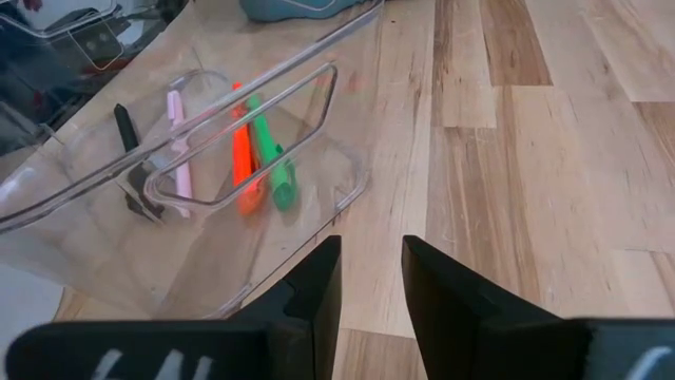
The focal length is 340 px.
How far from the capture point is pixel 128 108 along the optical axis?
0.31m

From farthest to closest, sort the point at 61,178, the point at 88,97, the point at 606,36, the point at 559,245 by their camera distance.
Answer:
the point at 88,97, the point at 606,36, the point at 61,178, the point at 559,245

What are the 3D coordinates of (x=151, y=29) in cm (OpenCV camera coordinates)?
(-23.2, -19.5, 41.0)

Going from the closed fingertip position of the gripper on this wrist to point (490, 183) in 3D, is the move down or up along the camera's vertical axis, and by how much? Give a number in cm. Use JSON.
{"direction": "up", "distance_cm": 2.3}

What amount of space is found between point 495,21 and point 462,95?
123 millimetres

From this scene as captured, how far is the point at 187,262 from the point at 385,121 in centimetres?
16.2

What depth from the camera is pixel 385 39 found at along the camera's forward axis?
0.33 meters

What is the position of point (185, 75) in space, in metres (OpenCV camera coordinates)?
(-0.154, -0.112, 0.331)

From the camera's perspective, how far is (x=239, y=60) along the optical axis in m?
0.34

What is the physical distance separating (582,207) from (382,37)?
0.768ft

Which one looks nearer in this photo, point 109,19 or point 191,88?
point 191,88

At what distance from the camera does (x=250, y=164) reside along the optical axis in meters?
0.23

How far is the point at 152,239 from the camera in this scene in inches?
8.27

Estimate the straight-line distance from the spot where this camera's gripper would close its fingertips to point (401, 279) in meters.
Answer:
0.07

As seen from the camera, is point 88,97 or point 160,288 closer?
point 160,288

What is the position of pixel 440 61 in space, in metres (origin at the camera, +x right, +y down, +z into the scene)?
(0.083, -0.110, 0.292)

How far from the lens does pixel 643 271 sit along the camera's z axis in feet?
0.52

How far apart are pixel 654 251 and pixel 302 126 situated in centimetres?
22.0

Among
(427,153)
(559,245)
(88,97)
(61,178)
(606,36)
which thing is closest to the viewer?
(559,245)

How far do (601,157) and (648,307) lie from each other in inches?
3.67

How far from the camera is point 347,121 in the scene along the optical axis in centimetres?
25.9

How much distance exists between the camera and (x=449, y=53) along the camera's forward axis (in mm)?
299

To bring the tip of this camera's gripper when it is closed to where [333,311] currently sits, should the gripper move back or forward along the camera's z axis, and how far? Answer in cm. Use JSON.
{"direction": "back", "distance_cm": 2.8}

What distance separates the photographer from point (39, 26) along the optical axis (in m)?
0.31

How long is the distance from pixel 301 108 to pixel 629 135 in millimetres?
225

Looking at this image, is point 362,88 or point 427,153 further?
point 362,88

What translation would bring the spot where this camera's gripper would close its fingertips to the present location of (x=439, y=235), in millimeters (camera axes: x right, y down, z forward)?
(42, 6, 77)
